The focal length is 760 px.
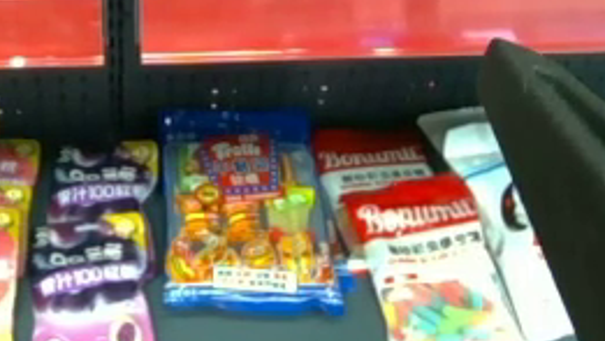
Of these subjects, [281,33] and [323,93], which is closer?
[281,33]

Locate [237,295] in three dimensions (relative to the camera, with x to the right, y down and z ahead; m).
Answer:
(-0.059, 0.111, 0.691)

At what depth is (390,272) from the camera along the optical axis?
742mm

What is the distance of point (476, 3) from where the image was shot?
1.300ft

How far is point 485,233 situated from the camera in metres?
0.793

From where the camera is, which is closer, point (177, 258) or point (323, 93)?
point (177, 258)

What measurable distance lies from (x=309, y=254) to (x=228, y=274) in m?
0.081

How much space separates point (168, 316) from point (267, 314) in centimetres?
9.0

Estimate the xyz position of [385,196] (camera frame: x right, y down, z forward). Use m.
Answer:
(0.077, 0.023, 0.781)

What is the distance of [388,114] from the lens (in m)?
0.894

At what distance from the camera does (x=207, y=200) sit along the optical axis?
29.11 inches

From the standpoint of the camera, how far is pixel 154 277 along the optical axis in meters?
0.706

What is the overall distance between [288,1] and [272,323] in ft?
1.310

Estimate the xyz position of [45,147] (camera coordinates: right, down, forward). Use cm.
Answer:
(-27.1, -2.2, 77.5)

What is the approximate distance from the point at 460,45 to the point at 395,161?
16.70 inches

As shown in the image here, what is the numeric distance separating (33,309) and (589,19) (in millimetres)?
492

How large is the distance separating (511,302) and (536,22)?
0.418m

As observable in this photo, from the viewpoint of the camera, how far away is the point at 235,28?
370mm

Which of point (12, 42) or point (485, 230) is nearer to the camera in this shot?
point (12, 42)

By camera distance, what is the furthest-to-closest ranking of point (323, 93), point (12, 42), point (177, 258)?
point (323, 93) → point (177, 258) → point (12, 42)

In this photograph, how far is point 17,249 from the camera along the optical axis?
667 mm

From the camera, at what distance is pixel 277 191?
765mm

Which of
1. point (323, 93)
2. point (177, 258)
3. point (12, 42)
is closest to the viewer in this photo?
point (12, 42)
